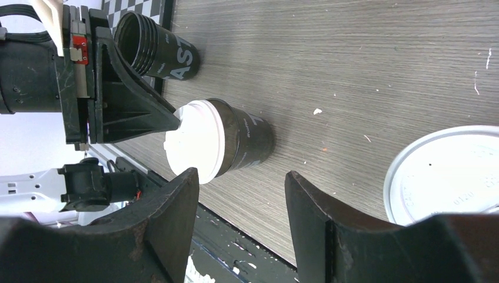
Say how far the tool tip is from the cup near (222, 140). Estimated at 0.102 m.
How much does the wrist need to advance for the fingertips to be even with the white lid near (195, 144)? Around 0.088 m to go.
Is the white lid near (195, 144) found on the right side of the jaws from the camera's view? Nope
